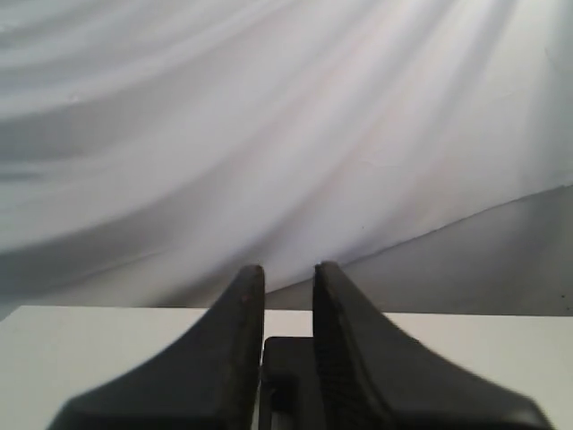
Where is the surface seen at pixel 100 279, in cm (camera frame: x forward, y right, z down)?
(104.7, -43.5, 19.8)

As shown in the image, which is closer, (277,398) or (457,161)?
(277,398)

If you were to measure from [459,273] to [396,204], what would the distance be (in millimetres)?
244

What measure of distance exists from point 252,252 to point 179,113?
0.353m

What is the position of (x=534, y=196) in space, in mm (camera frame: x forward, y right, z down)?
(1023, 575, 4)

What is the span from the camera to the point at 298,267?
105.1 cm

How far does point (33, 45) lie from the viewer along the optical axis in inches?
35.07

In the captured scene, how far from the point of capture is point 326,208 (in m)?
1.013

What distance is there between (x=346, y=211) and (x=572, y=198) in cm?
51.8

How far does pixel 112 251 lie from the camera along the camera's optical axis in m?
1.020

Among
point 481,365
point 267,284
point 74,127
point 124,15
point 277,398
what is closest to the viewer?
point 277,398

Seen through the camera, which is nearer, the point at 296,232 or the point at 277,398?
the point at 277,398

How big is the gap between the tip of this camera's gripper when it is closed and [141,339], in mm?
639

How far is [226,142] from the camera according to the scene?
96.8cm

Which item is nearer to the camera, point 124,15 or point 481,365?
point 481,365

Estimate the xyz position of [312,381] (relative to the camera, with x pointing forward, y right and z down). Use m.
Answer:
(0.512, 0.031, 0.215)

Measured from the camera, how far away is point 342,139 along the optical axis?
3.210 feet

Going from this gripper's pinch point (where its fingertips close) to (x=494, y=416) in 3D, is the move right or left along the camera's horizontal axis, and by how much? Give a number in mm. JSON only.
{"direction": "right", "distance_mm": 22}

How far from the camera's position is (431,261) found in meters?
1.064

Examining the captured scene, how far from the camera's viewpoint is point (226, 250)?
102.5 centimetres

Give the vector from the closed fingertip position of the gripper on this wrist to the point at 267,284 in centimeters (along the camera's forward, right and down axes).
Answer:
(93.9, -4.4, 18.3)

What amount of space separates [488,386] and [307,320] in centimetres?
70.7

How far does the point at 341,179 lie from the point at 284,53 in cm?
30.1

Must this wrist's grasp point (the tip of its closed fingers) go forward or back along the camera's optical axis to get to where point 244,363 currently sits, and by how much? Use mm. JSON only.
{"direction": "back", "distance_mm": 46}

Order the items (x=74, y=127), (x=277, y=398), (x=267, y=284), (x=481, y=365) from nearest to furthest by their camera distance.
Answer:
(x=277, y=398) → (x=481, y=365) → (x=74, y=127) → (x=267, y=284)

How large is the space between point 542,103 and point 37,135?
1.097 metres

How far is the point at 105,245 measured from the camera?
1.014 metres
